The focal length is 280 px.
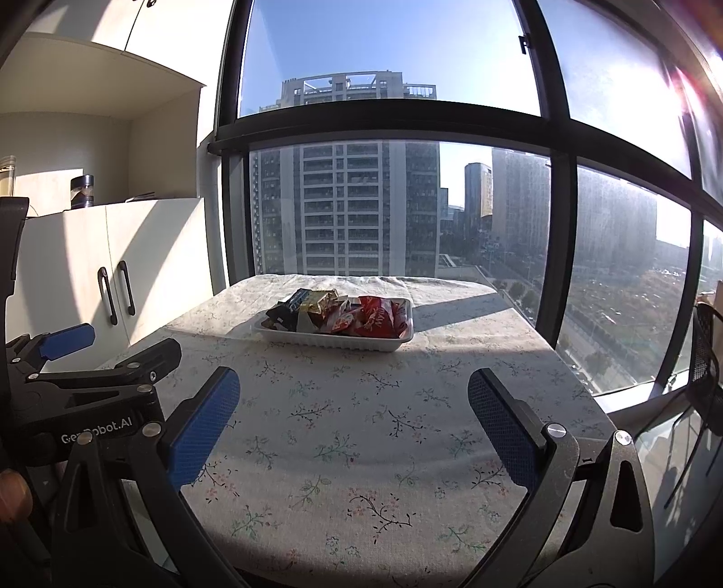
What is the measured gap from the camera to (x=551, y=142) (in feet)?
2.047

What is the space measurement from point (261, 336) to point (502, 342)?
439 millimetres

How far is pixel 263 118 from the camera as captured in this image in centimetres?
75.1

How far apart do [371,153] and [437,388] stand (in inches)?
29.31

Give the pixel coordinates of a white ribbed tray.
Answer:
[334, 339]

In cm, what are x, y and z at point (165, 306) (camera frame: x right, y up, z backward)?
(-50.9, -4.2, -63.5)

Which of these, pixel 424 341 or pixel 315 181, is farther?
pixel 315 181

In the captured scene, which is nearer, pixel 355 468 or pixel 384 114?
pixel 355 468

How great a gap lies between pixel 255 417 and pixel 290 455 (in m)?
0.075

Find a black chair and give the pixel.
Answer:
(705,362)

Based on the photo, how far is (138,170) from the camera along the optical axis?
0.750m

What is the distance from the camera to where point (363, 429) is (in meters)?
0.275

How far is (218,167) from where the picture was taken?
840 mm

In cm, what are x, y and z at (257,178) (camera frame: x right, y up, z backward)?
(-34.0, 40.0, -90.2)

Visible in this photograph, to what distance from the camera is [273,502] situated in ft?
0.589

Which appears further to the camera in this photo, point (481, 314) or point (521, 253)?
point (521, 253)

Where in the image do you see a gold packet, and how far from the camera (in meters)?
(318, 301), 0.493 meters

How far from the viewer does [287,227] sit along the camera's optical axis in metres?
0.940

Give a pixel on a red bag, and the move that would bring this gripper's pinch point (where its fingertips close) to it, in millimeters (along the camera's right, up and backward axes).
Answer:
(379, 316), offset (42, -5, -315)

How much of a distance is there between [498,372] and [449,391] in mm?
95

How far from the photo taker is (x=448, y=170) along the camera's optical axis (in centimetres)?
79.5
